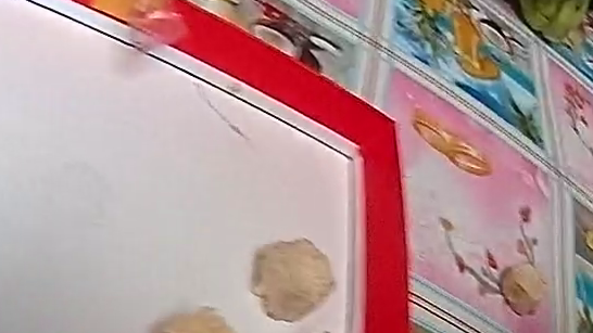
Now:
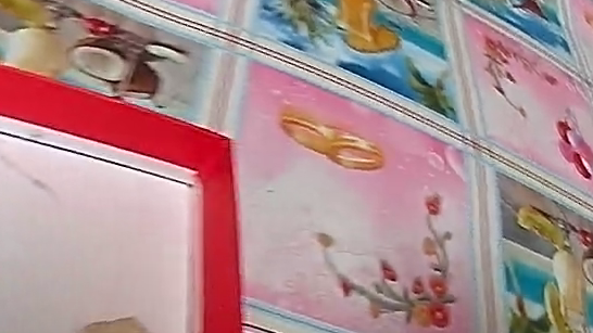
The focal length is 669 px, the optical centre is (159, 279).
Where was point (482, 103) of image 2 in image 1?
[562, 138]
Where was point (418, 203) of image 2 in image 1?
[514, 210]
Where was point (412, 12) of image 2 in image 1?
[509, 50]
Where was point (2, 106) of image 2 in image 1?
[215, 57]
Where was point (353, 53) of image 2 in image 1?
[465, 76]
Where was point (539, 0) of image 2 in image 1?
out of view
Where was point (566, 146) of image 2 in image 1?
out of view
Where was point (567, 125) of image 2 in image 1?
out of view
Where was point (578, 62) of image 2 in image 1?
out of view
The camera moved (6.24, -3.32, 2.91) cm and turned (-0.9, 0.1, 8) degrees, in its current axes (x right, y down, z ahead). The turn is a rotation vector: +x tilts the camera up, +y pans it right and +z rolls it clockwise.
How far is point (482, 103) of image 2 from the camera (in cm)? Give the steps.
In image 1: (562, 138)
Lens distortion: too large to triangulate
Depth by eye ≈ 35.5 cm
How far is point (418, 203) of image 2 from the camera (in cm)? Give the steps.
In image 1: (514, 210)
Lens distortion: too large to triangulate
Depth by eye ≈ 29.4 cm
